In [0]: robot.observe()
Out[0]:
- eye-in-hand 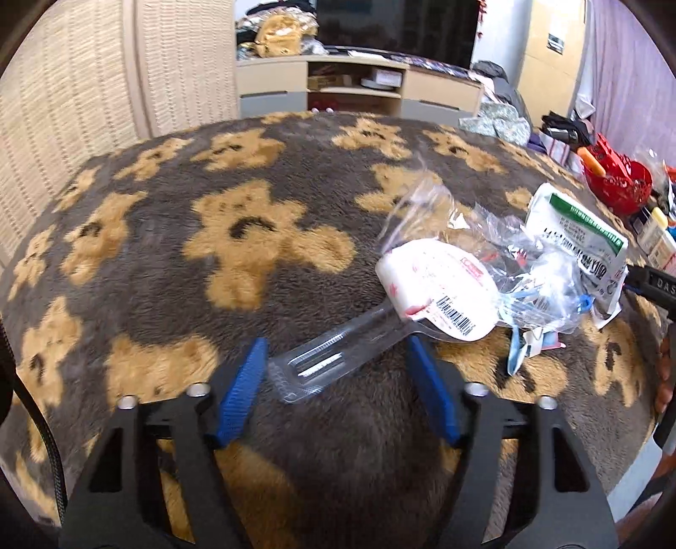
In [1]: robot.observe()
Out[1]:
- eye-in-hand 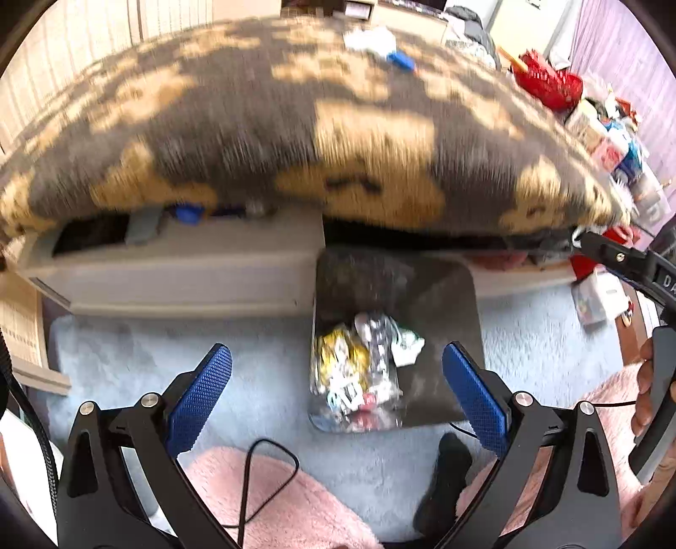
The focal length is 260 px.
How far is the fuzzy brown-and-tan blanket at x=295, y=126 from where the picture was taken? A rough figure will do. 0.13 m
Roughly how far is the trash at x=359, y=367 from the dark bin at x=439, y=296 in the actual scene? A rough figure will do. 0.16 m
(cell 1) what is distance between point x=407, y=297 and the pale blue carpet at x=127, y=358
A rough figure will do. 0.55 m
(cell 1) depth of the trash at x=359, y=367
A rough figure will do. 0.39 m
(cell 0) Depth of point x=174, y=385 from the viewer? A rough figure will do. 0.10 m
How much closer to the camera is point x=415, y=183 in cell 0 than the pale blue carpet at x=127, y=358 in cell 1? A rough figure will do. 0.15 m
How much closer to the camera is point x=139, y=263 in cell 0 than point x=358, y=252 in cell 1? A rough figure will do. 0.14 m
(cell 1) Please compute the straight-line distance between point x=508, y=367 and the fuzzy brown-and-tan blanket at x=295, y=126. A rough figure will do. 0.64 m
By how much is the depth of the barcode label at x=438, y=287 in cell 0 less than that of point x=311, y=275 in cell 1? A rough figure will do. 0.21 m
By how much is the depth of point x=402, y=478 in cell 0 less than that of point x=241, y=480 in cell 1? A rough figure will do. 0.20 m
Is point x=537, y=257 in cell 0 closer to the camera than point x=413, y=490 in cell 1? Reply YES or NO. YES
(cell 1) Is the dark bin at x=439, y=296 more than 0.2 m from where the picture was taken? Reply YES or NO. YES
